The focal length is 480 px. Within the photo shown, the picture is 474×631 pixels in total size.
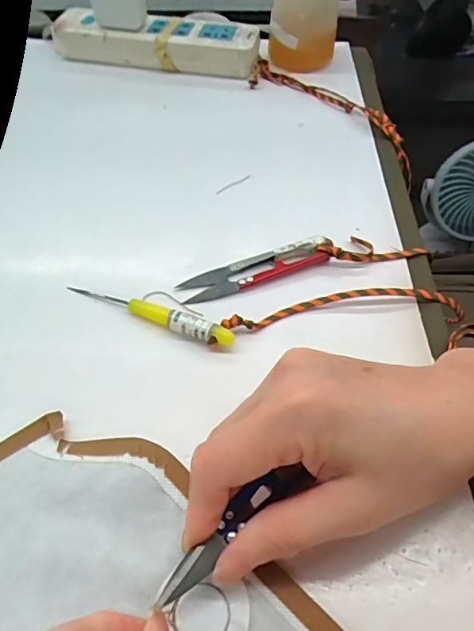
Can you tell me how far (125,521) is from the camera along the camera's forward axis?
20.7 cm

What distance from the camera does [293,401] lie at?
0.17 metres

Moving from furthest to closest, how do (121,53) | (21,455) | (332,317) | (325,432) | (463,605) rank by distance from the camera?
(121,53) > (332,317) > (21,455) > (463,605) > (325,432)

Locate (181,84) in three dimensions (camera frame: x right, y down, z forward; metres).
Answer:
(-0.052, -0.217, 0.451)

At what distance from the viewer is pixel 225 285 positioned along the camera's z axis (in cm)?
29.5

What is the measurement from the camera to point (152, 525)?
20.7 cm

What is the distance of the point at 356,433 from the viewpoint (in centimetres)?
16.5

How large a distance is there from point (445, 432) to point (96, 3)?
1.553 ft

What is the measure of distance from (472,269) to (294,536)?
0.76 m

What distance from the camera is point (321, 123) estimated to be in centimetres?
41.4

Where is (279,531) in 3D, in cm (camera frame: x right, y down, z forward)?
(1.6, 8.0, 17.8)

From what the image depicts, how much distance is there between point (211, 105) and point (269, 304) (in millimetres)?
235

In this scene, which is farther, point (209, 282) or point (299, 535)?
point (209, 282)

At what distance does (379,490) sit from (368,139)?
12.50 inches

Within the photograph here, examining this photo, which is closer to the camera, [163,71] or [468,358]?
[468,358]

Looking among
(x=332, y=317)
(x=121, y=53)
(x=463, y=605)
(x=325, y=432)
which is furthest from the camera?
(x=121, y=53)

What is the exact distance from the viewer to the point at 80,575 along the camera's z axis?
0.19 m

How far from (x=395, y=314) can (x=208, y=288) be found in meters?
0.11

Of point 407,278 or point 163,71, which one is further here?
point 163,71

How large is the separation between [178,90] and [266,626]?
427 millimetres

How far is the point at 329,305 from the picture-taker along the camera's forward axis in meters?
0.28

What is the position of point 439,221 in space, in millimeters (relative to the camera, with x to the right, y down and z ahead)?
(382, -177, 899)

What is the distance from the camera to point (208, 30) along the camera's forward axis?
17.91 inches
